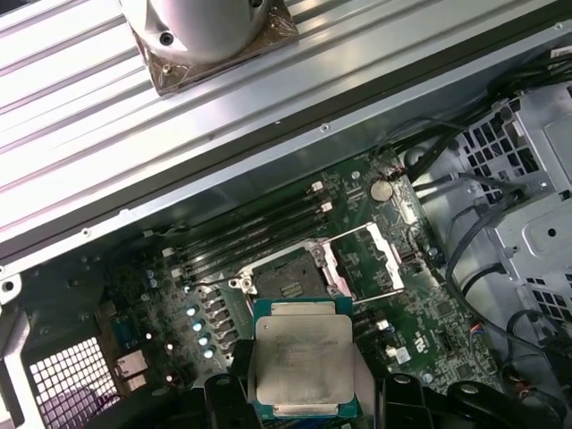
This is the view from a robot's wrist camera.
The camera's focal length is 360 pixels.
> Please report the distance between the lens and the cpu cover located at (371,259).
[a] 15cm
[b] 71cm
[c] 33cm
c
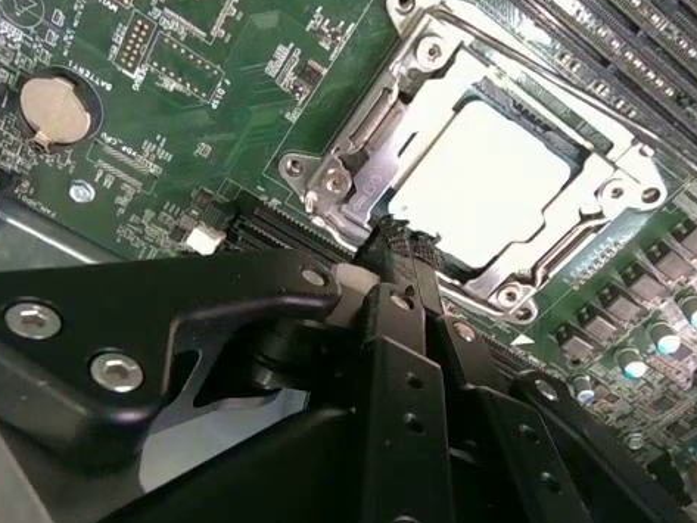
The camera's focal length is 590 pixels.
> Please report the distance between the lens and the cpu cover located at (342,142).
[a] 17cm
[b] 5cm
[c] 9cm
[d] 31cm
a
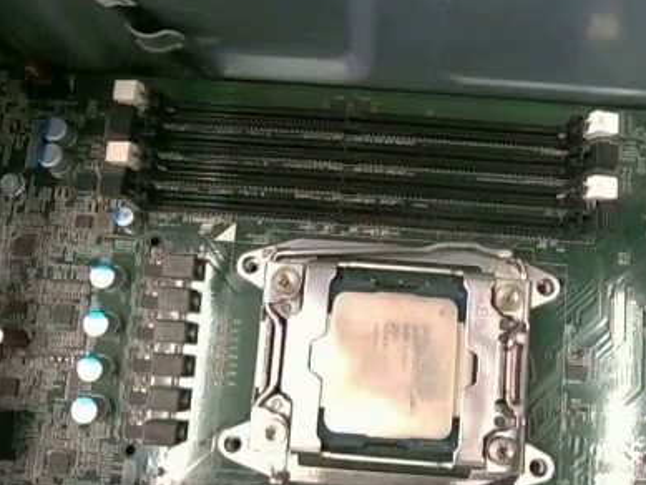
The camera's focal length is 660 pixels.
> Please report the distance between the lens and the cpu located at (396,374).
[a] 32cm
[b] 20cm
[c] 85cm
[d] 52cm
b
